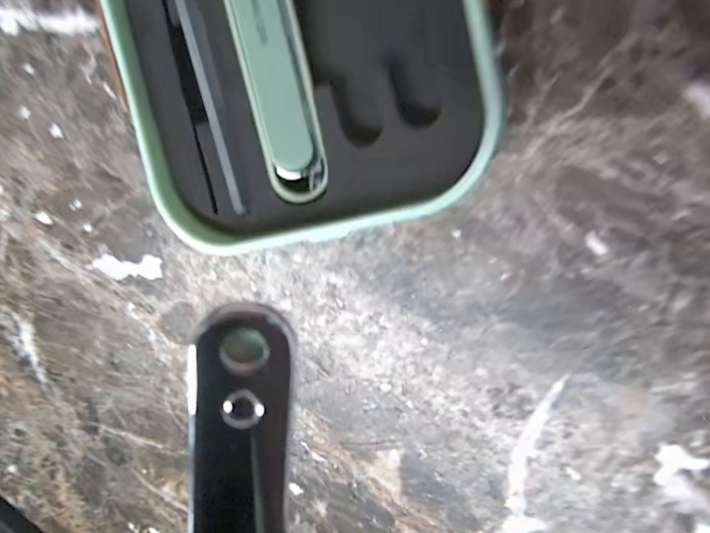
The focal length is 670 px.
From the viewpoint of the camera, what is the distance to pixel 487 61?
0.561ft

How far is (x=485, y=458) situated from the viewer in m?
0.218

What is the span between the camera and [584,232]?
19.3 centimetres

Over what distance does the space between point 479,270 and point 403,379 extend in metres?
0.041

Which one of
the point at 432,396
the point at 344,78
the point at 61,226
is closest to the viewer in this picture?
the point at 344,78

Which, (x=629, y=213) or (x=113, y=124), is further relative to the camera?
(x=113, y=124)

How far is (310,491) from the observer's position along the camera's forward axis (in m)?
0.241

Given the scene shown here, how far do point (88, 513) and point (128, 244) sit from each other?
121 mm

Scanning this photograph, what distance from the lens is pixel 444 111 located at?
183 mm

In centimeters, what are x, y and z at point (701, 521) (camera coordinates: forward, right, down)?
(20.4, 9.0, 6.3)

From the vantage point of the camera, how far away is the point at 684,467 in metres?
0.202

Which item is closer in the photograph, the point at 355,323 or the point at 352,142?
the point at 352,142

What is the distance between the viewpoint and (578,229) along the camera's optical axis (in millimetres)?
193

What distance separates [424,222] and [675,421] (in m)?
0.081

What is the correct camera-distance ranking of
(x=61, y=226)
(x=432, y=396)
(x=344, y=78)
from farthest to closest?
(x=61, y=226) > (x=432, y=396) > (x=344, y=78)

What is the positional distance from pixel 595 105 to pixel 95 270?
17.6 cm

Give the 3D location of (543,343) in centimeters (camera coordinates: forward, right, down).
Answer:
(20.4, 5.0, 2.0)

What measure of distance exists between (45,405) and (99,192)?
0.321 ft

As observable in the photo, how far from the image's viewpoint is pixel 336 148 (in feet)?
0.634

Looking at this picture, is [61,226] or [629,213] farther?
[61,226]

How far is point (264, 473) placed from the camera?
85 mm

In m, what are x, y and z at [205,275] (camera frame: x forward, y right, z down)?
(0.231, -0.054, 0.003)
